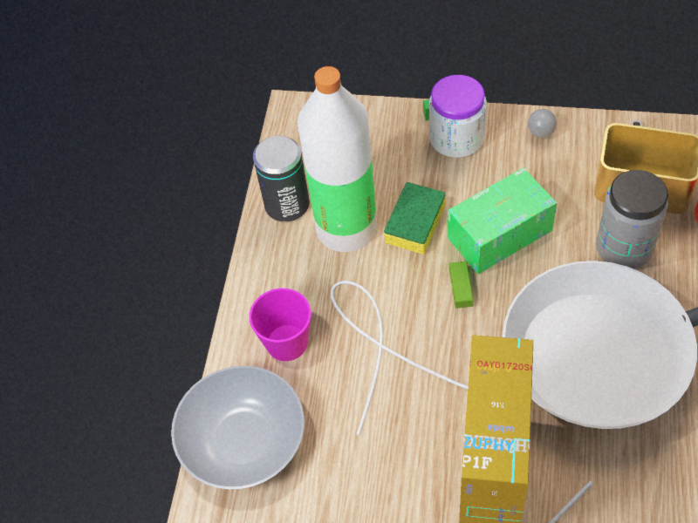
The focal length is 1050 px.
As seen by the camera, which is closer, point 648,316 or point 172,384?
point 648,316

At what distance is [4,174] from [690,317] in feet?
6.406

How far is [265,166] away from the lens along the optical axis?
55.48 inches

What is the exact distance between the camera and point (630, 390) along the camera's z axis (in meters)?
1.321

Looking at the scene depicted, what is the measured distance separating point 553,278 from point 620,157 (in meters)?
0.253

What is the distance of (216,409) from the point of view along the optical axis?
1.342 m

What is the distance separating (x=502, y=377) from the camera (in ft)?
3.655

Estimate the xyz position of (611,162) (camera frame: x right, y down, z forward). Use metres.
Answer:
(0.381, -0.144, 1.519)

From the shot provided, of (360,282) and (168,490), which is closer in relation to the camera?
(360,282)

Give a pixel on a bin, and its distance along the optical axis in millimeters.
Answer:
(651, 158), 1504 millimeters

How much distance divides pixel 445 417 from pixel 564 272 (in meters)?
0.252

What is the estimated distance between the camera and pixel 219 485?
125.5cm

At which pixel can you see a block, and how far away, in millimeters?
(461,284), 1407 millimeters

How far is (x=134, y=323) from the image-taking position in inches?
96.40

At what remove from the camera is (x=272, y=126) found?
1.607 m

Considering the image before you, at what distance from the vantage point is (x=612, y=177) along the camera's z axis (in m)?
1.435

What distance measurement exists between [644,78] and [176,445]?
1903 mm

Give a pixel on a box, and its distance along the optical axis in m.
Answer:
(496,431), 1.082 m

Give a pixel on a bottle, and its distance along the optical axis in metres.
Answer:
(338, 164), 1.305 metres

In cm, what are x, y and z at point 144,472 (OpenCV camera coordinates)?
(-43.9, 45.4, 224.3)

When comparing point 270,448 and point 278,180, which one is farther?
point 278,180
